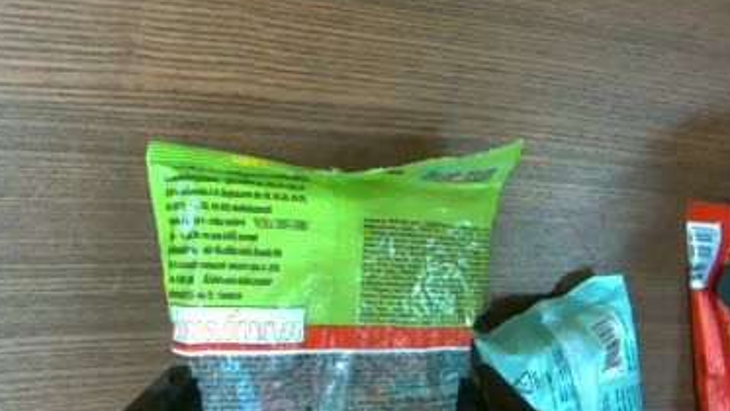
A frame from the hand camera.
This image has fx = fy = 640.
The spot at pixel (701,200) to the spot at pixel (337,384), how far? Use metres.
about 0.213 m
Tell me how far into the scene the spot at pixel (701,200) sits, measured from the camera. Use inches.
about 12.8 in
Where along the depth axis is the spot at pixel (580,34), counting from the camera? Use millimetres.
about 291 mm
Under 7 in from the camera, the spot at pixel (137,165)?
nope
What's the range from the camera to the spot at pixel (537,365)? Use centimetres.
about 26.4 cm
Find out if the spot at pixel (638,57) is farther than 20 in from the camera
nope
